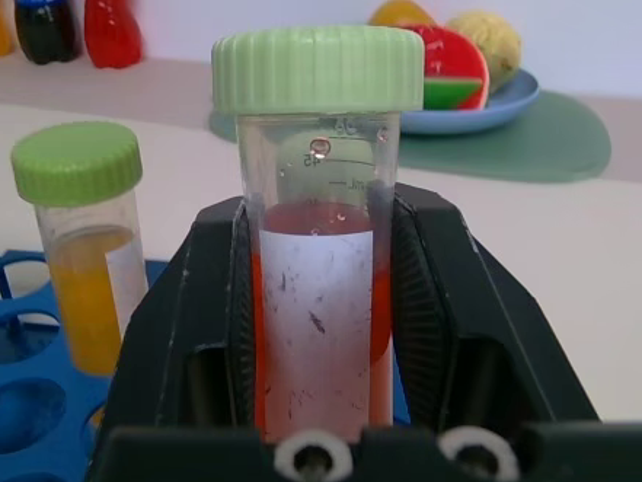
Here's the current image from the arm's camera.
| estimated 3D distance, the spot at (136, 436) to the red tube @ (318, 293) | 4 centimeters |
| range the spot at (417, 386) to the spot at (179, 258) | 4 centimeters |
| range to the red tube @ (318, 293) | 9 centimeters |
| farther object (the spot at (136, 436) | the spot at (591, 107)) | The spot at (591, 107) |
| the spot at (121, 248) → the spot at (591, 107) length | 49 centimeters |
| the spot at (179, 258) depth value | 8 centimeters |
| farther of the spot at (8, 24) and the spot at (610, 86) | The spot at (8, 24) |
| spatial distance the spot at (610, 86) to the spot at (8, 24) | 69 centimeters |
